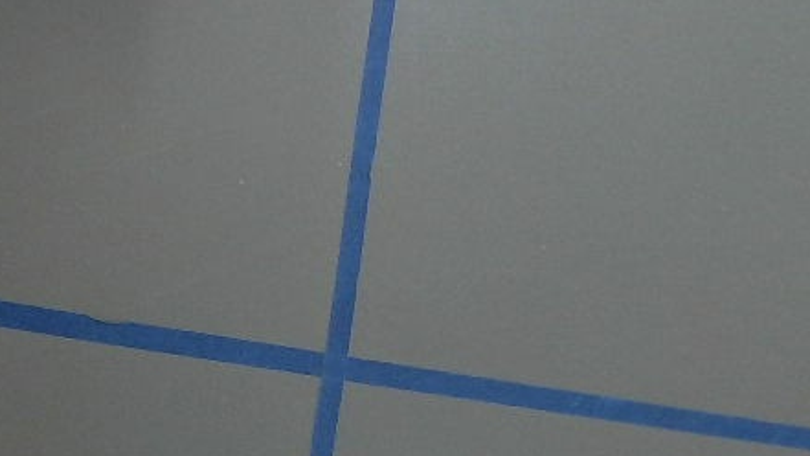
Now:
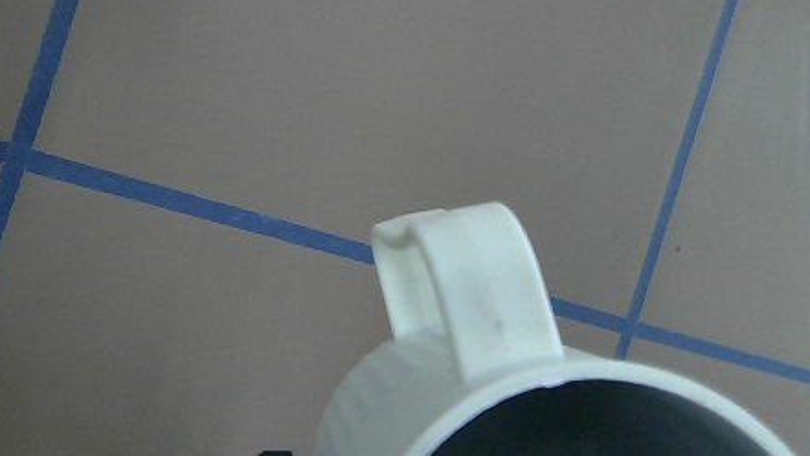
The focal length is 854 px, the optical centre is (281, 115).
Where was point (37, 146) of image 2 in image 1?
[353, 352]
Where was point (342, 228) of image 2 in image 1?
[696, 401]
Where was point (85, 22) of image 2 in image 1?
[379, 216]
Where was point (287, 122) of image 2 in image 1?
[609, 286]
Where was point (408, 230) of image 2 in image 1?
moved
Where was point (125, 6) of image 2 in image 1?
[415, 192]
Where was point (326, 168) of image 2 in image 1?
[664, 332]
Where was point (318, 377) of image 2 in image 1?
out of view
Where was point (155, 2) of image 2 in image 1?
[444, 182]
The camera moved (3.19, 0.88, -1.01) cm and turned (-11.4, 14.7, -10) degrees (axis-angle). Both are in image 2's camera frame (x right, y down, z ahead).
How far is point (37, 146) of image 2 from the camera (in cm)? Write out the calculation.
Same point in image 1: (353, 352)
Lens distortion: small
With the camera's turn undone = (353, 352) rotated by (11.4, -14.7, 10) degrees = (107, 168)
Shift in x = 107 − 37 = 70 px
Pixels from centre = 107 − 281 = -174 px
Depth = (focal length × move right − pixels from centre × move ahead) / shift = (854 × 3.19 − (-174) × (-1.01)) / 70 = (2724.26 − 175.74) / 70 = 2548.52 / 70 = 36.4 cm
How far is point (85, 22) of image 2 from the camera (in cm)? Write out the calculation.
Same point in image 1: (379, 216)
Lens distortion: small
With the camera's turn undone = (379, 216) rotated by (11.4, -14.7, 10) degrees = (155, 42)
Shift in x = 155 − 85 = 70 px
Pixels from centre = 155 − 281 = -126 px
Depth = (focal length × move right − pixels from centre × move ahead) / shift = (854 × 3.19 − (-126) × (-1.01)) / 70 = (2724.26 − 127.26) / 70 = 2597 / 70 = 37.1 cm
